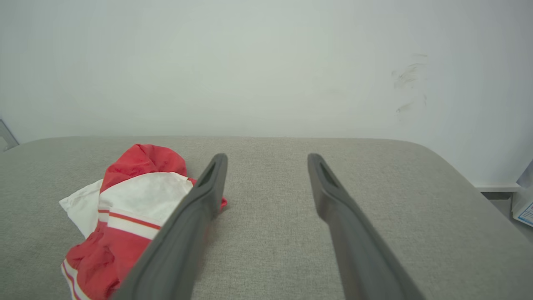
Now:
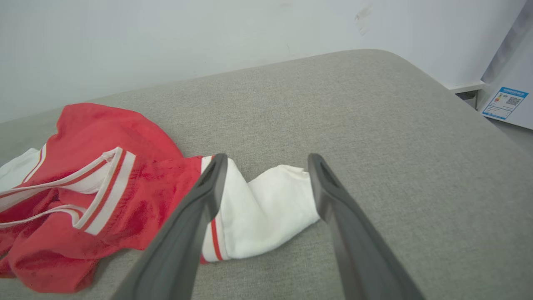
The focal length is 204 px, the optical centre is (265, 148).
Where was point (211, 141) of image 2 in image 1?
[266, 208]
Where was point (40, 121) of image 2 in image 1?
[113, 148]
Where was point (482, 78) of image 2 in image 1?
[518, 181]
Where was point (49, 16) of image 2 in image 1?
[144, 66]
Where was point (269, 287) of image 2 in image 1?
out of view
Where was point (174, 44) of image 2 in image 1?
[236, 105]
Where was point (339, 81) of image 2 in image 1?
[383, 172]
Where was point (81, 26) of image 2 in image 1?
[167, 78]
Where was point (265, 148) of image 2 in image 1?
[316, 226]
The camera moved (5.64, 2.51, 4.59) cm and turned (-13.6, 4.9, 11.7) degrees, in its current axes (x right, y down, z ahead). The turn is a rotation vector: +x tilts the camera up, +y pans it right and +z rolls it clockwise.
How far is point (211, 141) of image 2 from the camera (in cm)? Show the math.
Same point in image 1: (266, 208)
Lens distortion: small
Corrected for the turn = (266, 208) rotated by (13.6, -4.9, -11.7) degrees = (256, 159)
Disparity in x = 256 - 211 = 45 px
Pixels from centre = 256 - 265 = -9 px
Depth = (focal length · move right - pixels from centre · move ahead) / disparity = (204 · 5.64 - (-9) · 4.59) / 45 = (1150.56 - (-41.31)) / 45 = 1191.87 / 45 = 26.5 cm
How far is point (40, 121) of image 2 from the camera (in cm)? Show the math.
Same point in image 1: (113, 148)
Lens distortion: too large to triangulate
Estimated depth ≈ 38.7 cm
